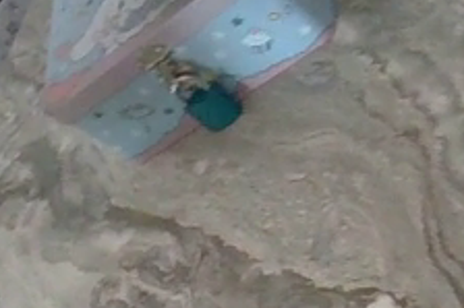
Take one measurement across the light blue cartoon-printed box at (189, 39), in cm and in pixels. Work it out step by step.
Physical span: about 18.2 cm
Endpoints: (46, 79), (331, 0)
Span in pixels = sqrt((331 - 46)^2 + (79 - 0)^2) = 296 px
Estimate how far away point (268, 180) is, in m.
0.443
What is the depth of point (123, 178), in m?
0.545
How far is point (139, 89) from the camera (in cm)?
47.7
